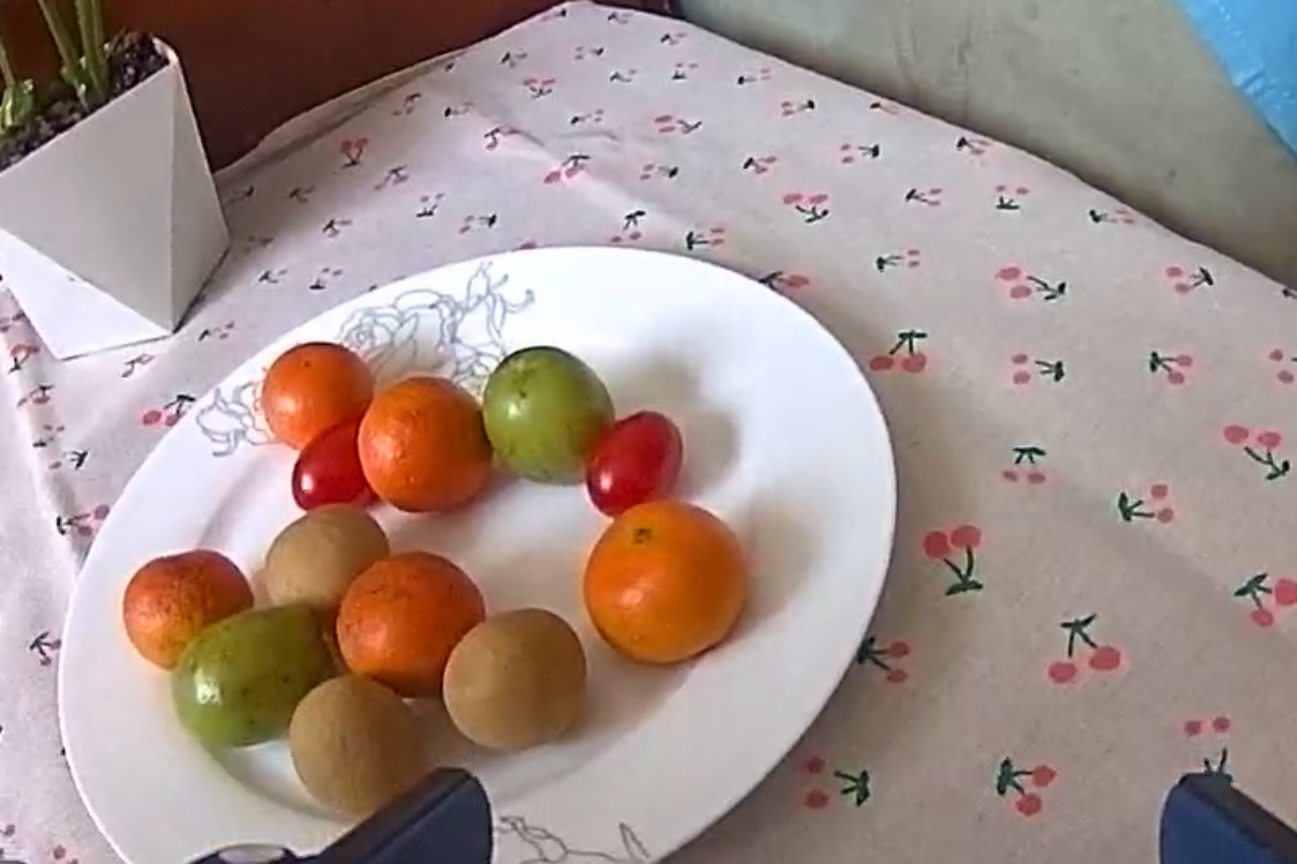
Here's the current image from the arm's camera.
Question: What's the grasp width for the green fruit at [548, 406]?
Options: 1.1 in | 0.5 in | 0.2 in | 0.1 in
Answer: 1.1 in

